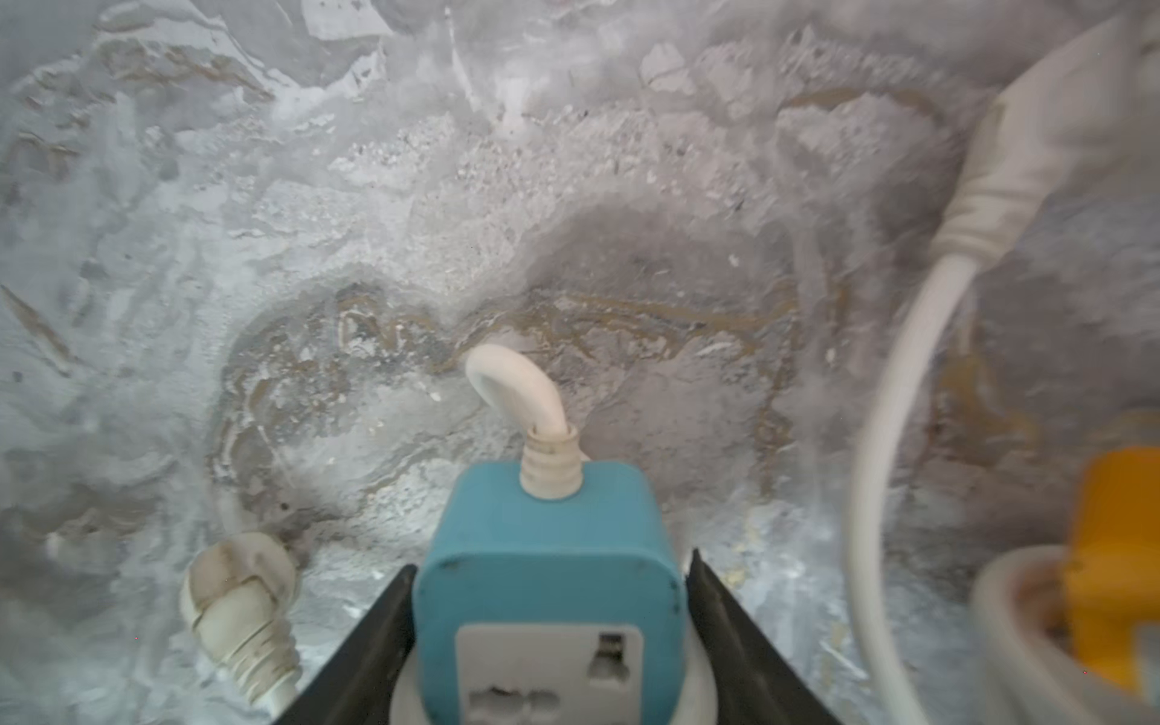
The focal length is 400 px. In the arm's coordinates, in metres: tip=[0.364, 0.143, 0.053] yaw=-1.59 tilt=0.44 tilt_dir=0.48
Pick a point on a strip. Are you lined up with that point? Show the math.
Strip: at (546, 551)
Going straight down, the gripper lands at: (559, 588)
Offset right in the picture ~ 0.004 m
Offset up in the picture ~ 0.022 m
Picture right, in the arm's axes = (cos(yaw), sin(yaw)) = (cos(-1.59), sin(-1.59)) = (-0.019, -1.000)
Picture up, in the arm's axes = (-sin(yaw), cos(yaw)) = (1.000, -0.019)
Move = offset right * picture right + offset up * picture up = 0.004 * (-0.019, -1.000) + 0.022 * (1.000, -0.019) = (0.022, -0.004) m
New position = tip + move = (0.364, 0.143) + (0.022, -0.004) = (0.386, 0.139) m
Length of the move = sqrt(0.022**2 + (-0.004)**2) = 0.022 m
Lined up (within 0.02 m)? 0.022 >= 0.02, so no
